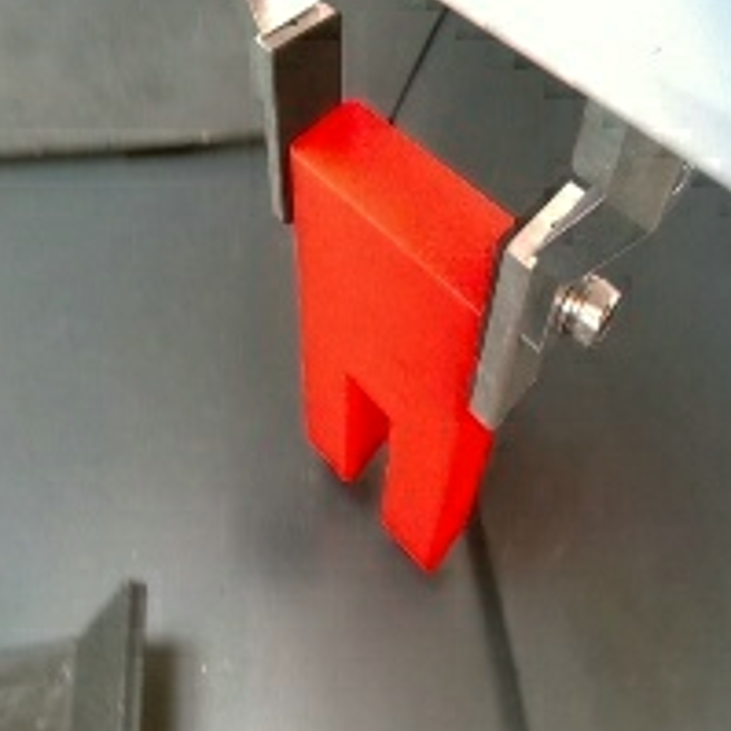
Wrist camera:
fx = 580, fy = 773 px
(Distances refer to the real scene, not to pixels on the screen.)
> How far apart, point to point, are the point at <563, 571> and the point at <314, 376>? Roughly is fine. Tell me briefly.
About 10 centimetres.
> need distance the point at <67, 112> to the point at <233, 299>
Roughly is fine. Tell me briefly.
13 centimetres
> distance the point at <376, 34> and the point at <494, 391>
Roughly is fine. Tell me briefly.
That's roughly 24 centimetres.
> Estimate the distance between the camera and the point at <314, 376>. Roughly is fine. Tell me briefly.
The camera is 21 centimetres from the point at <314, 376>.
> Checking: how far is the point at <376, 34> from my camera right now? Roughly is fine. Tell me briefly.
Its depth is about 32 centimetres.
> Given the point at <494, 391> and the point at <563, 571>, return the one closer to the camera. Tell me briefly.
Should be the point at <494, 391>.
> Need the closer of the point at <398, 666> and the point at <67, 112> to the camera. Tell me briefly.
I'd say the point at <398, 666>.
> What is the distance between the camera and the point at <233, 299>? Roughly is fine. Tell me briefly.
About 28 centimetres.
